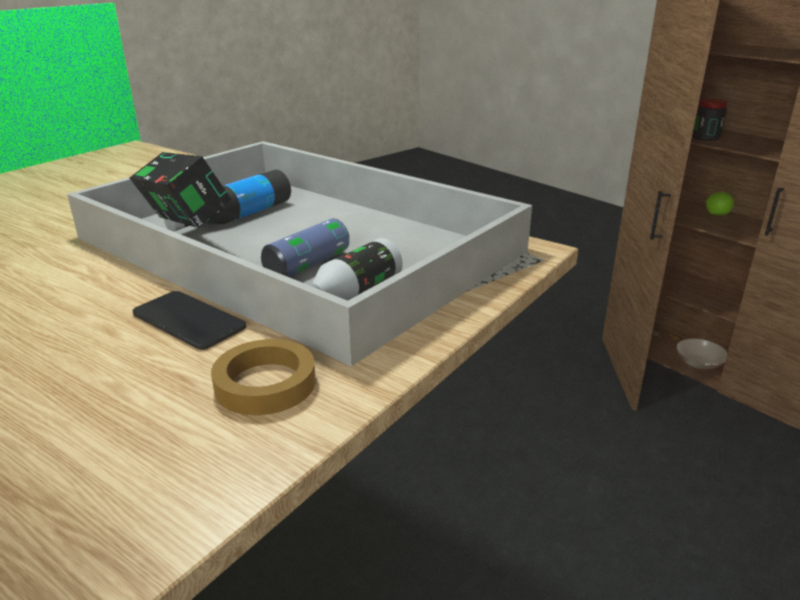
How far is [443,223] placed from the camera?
1.084 metres

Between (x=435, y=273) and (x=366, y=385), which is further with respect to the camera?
(x=435, y=273)

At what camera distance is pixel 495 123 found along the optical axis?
4397 mm

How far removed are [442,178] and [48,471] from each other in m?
3.930

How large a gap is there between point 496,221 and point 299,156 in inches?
19.03

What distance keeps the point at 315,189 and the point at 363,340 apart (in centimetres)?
57.9

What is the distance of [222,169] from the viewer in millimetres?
1242

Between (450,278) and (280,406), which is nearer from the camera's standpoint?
(280,406)

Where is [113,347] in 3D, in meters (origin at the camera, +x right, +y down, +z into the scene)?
(-0.337, 0.056, 0.778)

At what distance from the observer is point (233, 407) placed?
2.183 ft

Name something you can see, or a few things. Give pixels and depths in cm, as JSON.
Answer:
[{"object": "can", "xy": [306, 247], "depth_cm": 92.4}]

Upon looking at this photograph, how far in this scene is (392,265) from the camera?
2.900ft

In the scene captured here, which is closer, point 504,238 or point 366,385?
point 366,385

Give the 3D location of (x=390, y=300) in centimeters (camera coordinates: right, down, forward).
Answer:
(-1.1, 0.1, 76.2)

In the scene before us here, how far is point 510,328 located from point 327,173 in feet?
5.193

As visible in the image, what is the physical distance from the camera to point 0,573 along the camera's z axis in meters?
0.497

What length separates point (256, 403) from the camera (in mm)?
657

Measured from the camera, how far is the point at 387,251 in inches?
34.75
